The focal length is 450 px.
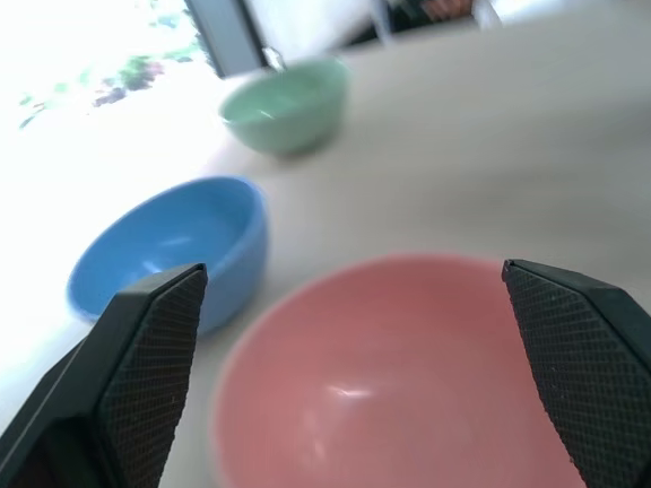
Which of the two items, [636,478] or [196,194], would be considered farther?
[196,194]

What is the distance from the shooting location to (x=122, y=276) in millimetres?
331

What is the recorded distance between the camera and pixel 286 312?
222 millimetres

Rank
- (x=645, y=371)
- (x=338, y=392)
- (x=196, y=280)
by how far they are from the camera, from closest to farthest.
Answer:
(x=645, y=371) → (x=196, y=280) → (x=338, y=392)

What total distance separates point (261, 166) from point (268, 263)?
0.576 ft

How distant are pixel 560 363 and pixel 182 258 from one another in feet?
1.023

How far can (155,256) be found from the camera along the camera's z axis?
1.150 ft

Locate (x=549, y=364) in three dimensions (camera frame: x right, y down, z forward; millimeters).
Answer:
(42, 23, 85)

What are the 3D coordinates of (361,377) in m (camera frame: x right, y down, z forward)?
(0.018, 0.066, 0.223)

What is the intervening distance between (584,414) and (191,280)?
7.5 cm

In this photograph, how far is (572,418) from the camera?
0.257ft

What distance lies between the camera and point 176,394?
8.1cm

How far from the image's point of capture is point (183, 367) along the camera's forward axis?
85 millimetres

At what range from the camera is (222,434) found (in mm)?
177

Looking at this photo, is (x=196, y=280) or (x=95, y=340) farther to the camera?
(x=196, y=280)

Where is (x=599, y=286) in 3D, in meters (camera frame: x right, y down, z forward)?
(0.047, 0.007, 0.078)

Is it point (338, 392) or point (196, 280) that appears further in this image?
point (338, 392)

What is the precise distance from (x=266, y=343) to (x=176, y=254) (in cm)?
16.8

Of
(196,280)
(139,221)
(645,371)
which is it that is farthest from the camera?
(139,221)

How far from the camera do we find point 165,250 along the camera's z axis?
35.4 centimetres

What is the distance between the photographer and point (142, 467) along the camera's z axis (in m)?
0.067

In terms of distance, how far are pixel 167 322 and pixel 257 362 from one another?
0.141m
